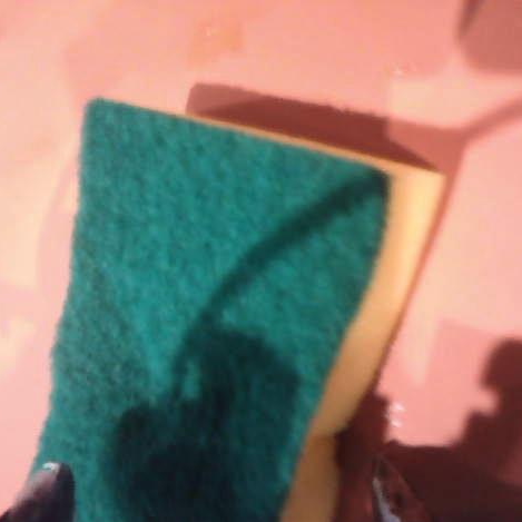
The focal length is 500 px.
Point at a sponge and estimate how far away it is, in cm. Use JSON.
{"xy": [222, 323], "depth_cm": 9.3}
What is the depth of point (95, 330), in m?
0.111
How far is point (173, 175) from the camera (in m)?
0.097
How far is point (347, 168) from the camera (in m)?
0.079
